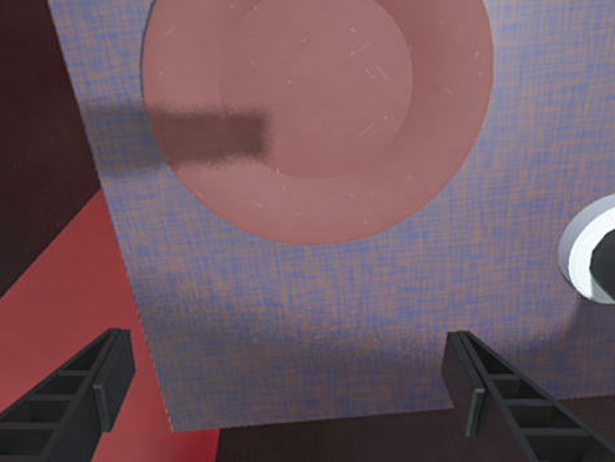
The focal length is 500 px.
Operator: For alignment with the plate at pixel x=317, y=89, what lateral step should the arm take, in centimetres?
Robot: It comes to 2.0 centimeters to the right.
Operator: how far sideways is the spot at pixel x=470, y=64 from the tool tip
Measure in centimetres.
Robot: Best guess: 11.9 centimeters to the right.
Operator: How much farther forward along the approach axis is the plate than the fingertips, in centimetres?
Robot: 25.6 centimeters more.
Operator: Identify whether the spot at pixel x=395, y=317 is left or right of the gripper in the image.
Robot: It's right for the spot at pixel x=395, y=317.
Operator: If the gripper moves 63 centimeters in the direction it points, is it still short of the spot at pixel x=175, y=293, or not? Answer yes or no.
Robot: no
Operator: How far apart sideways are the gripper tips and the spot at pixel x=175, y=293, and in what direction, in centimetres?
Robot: Around 9.3 centimeters to the left.
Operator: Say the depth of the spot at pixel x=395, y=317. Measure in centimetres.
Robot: The camera is 42.9 centimeters from the spot at pixel x=395, y=317.
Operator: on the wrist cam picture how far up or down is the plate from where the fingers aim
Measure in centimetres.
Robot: Should be 1.8 centimeters up.
